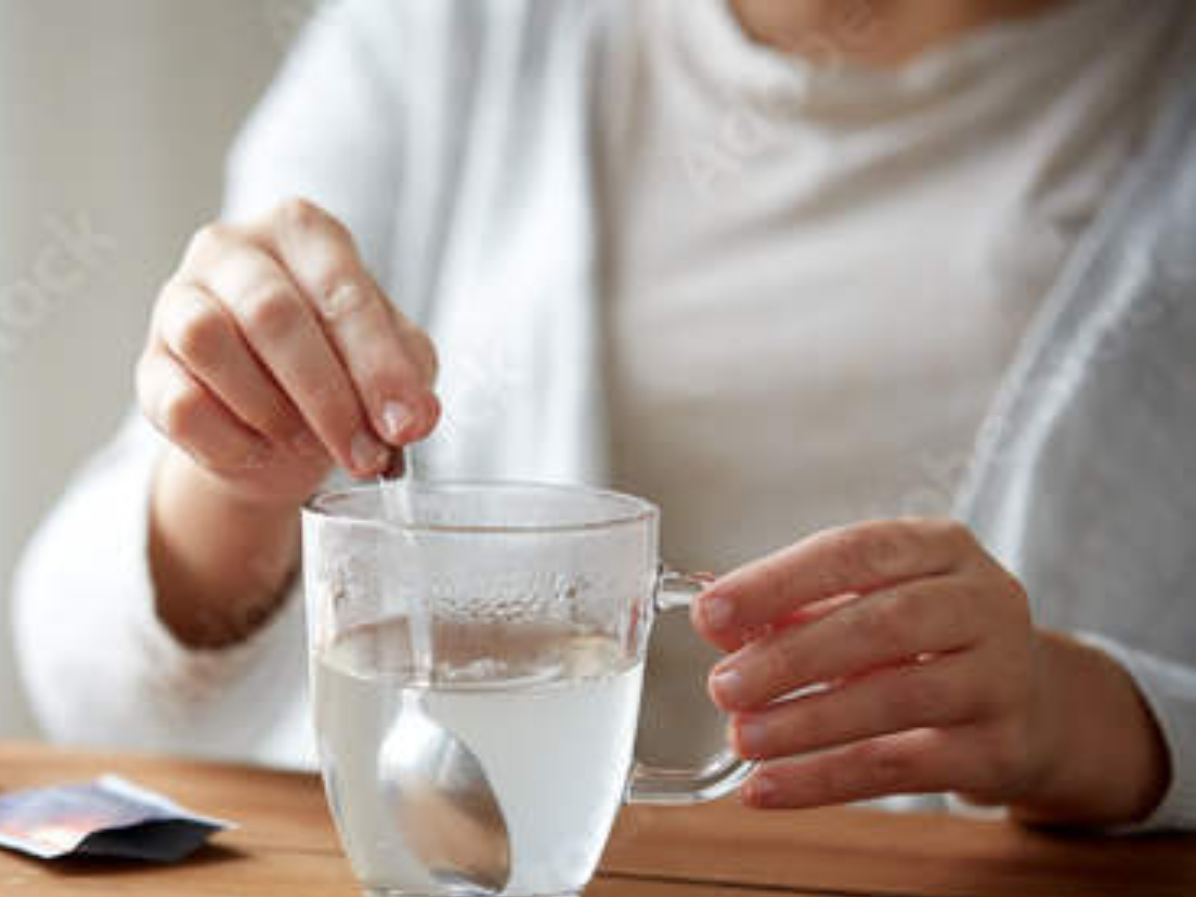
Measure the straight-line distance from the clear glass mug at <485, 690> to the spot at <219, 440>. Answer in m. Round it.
Around 0.11 m.
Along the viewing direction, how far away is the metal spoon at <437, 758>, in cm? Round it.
Around 60 cm.
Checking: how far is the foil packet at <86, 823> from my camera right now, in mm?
Around 663 mm.
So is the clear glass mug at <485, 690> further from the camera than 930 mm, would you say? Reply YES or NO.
NO.
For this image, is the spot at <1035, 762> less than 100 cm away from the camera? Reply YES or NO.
YES.
